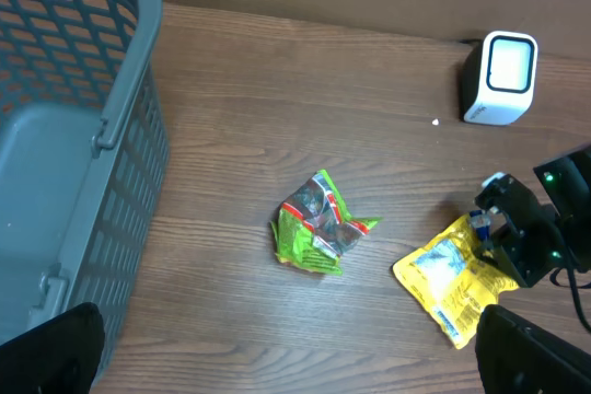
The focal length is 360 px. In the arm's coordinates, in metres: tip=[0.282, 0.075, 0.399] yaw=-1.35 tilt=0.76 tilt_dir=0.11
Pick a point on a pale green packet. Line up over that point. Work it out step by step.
Pale green packet: pixel (319, 231)
Going straight down, the gripper lands at: (252, 311)
Offset right in the image ≈ 0.084 m
Offset up in the image ≈ 0.105 m
Image right, in the arm's axes = (cos(yaw), sin(yaw)) = (cos(-1.35), sin(-1.35)) = (0.219, -0.976)
Image up, in the arm's axes = (-sin(yaw), cos(yaw)) = (0.976, 0.219)
Move = offset right · image right + offset up · image up = 0.084 · (0.219, -0.976) + 0.105 · (0.976, 0.219) = (0.121, -0.059) m
Target = tip + move = (0.282, 0.075) + (0.121, -0.059) = (0.403, 0.016) m
Distance to move = √(0.121² + (-0.059)²) = 0.135 m
Lined up already (within 0.02 m)? 0.135 ≥ 0.02, so no
